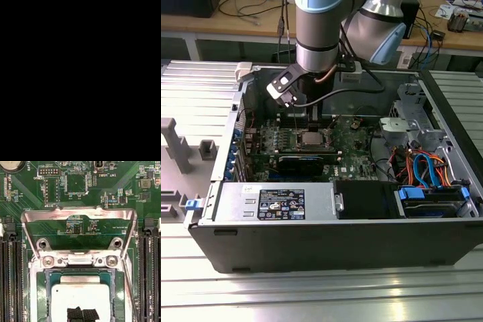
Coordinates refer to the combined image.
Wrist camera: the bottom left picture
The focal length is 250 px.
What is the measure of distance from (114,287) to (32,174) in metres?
0.104

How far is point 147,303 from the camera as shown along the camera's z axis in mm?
193

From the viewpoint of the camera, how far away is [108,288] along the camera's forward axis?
187mm

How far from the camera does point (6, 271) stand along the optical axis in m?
0.191

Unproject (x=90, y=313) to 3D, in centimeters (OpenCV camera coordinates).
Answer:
(0.6, 4.2, 15.4)

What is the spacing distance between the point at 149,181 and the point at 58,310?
0.116 metres

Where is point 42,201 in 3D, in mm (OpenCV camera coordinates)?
(-29, -31, 189)

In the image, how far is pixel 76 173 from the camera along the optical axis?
18.8 centimetres

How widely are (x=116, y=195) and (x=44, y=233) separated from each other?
61 mm

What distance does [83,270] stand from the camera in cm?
18.9

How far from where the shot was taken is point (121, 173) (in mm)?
187

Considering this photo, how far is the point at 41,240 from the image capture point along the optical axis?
19.0 cm

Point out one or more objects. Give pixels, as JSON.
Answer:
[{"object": "cpu cover", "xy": [79, 215]}]

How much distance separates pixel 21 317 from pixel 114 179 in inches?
4.96

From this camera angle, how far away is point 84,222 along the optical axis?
0.190 metres
